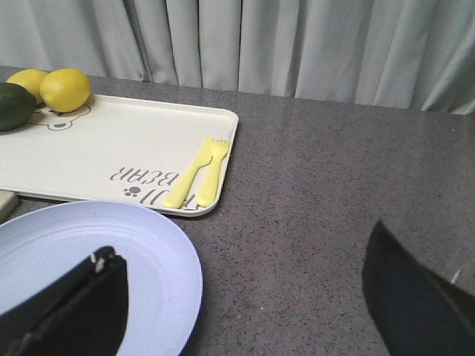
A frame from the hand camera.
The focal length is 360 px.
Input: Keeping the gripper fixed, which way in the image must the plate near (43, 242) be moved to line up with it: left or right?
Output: right
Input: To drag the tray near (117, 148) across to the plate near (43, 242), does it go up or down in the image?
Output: down
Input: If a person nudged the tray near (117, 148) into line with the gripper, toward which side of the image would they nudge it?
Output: right
